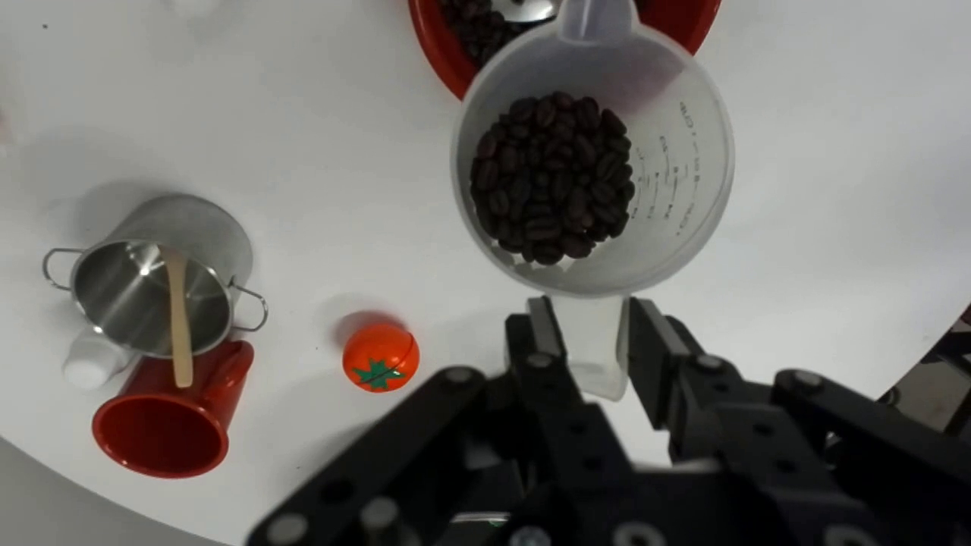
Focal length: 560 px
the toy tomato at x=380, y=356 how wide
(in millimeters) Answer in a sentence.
To grasp the toy tomato at x=380, y=356, the gripper must open about 61 millimeters.

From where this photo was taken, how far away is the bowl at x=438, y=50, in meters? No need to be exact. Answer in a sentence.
The range from the camera to the bowl at x=438, y=50 is 0.29 meters.

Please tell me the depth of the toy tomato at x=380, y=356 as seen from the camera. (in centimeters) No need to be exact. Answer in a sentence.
Relative to the camera, the toy tomato at x=380, y=356 sits at a depth of 44 centimeters.

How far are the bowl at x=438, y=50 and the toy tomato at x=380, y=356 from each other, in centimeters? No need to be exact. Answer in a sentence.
The estimated distance from the toy tomato at x=380, y=356 to the bowl at x=438, y=50 is 24 centimeters.

